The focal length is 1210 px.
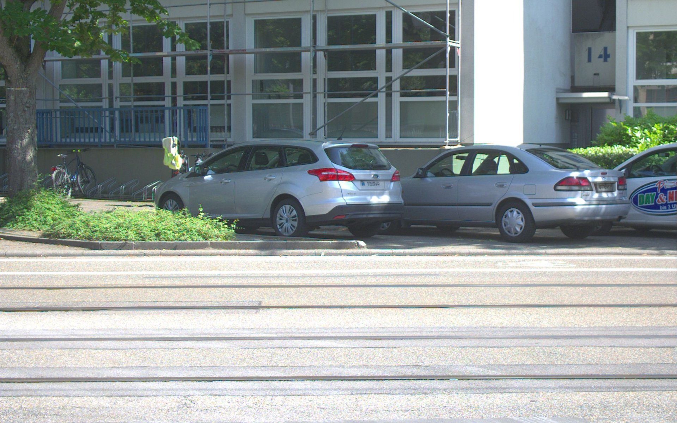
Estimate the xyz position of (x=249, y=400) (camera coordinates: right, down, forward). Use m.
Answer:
(-0.50, 1.11, 6.97)

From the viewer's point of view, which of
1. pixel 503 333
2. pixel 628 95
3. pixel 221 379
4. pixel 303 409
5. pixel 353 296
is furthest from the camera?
pixel 628 95

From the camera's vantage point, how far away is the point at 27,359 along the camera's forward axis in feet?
26.7

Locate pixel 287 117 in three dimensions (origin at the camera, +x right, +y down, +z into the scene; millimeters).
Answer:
(-1106, -2041, 27720)

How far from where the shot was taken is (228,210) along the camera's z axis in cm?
1840

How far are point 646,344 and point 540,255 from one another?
23.0ft

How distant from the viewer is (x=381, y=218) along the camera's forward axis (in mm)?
17129

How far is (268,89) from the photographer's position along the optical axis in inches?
1104

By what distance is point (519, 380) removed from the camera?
7452 millimetres

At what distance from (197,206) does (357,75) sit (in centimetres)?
868

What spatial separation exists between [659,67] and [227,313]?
25.7 meters

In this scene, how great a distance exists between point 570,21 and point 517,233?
15.1 meters

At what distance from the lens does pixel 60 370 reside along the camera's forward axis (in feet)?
25.2

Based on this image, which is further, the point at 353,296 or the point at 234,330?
the point at 353,296

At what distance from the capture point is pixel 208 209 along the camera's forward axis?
16.6m

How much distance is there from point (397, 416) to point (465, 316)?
342cm

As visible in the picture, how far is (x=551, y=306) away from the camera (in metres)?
10.7

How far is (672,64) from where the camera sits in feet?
110

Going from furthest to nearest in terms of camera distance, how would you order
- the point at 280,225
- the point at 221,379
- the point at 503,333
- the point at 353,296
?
1. the point at 280,225
2. the point at 353,296
3. the point at 503,333
4. the point at 221,379

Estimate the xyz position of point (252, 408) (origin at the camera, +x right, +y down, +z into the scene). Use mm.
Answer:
(-474, 1134, 6848)

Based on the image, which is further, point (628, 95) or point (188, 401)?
point (628, 95)

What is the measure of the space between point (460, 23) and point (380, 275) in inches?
711

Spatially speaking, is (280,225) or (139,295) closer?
(139,295)
